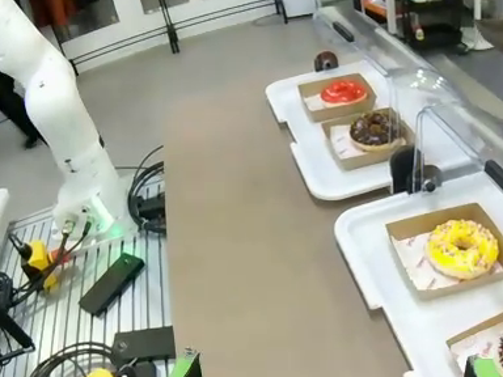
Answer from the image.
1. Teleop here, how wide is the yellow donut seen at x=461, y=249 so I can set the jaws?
Roughly 0.093 metres.
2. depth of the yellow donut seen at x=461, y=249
The yellow donut seen at x=461, y=249 sits about 0.620 metres away.
